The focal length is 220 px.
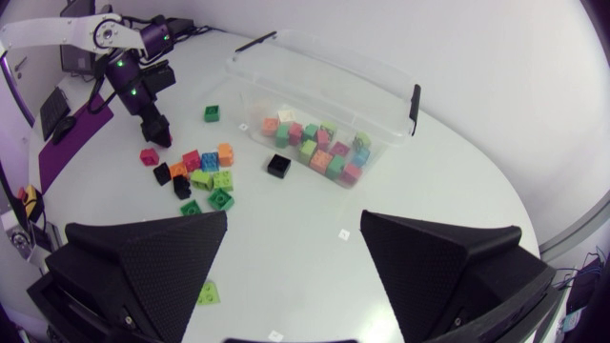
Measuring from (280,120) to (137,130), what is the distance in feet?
1.24

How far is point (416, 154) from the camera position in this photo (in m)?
0.45

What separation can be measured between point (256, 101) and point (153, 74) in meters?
0.18

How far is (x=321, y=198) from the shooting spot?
1.213 ft

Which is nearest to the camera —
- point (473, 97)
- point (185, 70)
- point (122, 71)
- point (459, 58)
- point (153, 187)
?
point (122, 71)

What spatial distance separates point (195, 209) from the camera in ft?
1.06

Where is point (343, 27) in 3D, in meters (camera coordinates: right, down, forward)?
(0.139, -0.392, 0.540)

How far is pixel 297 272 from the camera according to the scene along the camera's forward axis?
0.960 ft

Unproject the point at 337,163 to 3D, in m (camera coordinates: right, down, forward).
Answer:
(0.066, 0.005, 0.343)

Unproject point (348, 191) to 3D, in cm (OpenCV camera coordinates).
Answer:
(9.4, 5.7, 38.1)

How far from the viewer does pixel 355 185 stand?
36.9 centimetres

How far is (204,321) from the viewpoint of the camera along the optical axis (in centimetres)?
22.9

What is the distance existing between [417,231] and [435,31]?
582 millimetres

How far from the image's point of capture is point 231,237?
0.31m

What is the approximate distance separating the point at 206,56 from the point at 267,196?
564 millimetres

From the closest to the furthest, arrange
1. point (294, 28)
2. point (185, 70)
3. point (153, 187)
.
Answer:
point (153, 187), point (185, 70), point (294, 28)

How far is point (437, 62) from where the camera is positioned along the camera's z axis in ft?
1.48

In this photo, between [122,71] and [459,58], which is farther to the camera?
[459,58]

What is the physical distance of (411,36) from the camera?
448 millimetres

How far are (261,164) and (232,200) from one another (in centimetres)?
9.7

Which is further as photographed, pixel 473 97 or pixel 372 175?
pixel 473 97

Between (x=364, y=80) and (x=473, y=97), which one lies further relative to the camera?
(x=473, y=97)

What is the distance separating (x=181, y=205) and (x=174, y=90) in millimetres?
362
